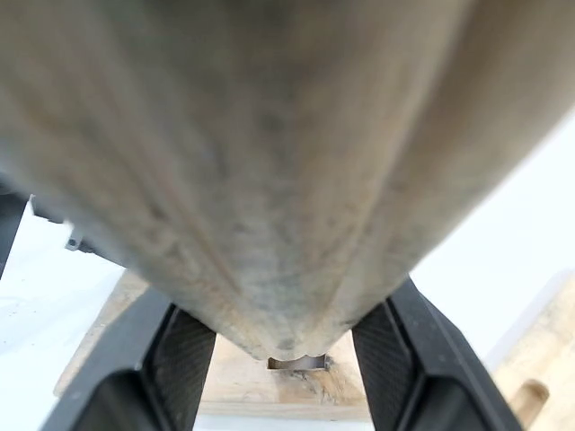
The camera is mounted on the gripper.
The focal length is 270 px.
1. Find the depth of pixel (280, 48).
3.2 cm.
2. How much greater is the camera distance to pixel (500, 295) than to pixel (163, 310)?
11.0 cm.
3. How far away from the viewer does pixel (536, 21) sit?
3.2 cm.
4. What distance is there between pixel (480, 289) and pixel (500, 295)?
1.1 cm.
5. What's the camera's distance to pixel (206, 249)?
5.3 cm.
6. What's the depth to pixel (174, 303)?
6.5 cm.
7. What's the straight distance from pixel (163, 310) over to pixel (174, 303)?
0.3 cm.
